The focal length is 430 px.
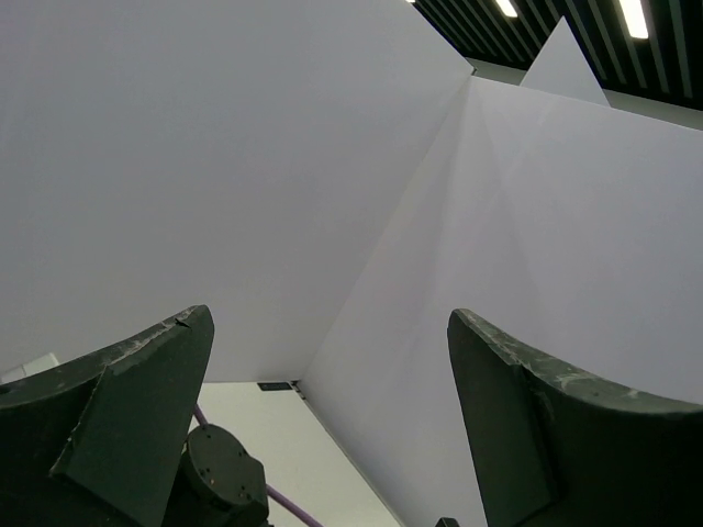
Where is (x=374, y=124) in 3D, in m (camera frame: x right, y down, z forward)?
(0.069, -0.318, 0.957)

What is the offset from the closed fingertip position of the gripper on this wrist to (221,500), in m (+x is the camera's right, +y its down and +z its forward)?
(-0.063, 0.115, 0.092)

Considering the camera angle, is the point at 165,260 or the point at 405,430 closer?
the point at 165,260

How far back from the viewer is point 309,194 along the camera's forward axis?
3.119ft

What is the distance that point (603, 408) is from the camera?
0.062 metres

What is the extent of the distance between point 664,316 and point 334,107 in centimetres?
70.6

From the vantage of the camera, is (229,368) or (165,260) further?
(229,368)

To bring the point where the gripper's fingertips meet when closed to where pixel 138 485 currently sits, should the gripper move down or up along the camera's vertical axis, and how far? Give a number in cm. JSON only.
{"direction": "down", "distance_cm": 3.5}

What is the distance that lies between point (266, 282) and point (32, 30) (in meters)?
0.611

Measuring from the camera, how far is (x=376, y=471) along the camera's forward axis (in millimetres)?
1048

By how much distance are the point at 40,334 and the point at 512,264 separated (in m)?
0.911

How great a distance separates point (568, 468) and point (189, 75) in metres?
0.763

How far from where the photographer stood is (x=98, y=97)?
0.632 metres

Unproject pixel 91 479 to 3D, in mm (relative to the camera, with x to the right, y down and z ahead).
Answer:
(-48, 41, 82)

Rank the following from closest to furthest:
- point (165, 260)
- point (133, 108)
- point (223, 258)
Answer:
1. point (133, 108)
2. point (165, 260)
3. point (223, 258)

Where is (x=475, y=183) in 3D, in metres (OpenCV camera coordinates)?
(0.302, -0.192, 0.986)

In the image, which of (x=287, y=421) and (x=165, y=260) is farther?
(x=287, y=421)

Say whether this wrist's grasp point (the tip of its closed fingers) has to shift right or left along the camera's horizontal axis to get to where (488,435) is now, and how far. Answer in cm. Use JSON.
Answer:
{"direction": "right", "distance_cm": 4.2}

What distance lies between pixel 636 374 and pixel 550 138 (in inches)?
18.87

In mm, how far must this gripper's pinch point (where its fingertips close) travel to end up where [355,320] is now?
1033

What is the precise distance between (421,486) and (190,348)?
0.978 metres

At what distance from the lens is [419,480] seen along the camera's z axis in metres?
0.969

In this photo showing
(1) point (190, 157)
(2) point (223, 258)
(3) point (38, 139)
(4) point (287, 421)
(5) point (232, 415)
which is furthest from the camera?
(4) point (287, 421)

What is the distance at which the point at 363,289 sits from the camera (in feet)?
3.846

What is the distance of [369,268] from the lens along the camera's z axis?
1.168 m

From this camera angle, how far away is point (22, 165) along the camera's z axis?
0.621m

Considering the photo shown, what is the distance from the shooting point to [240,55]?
0.720 metres
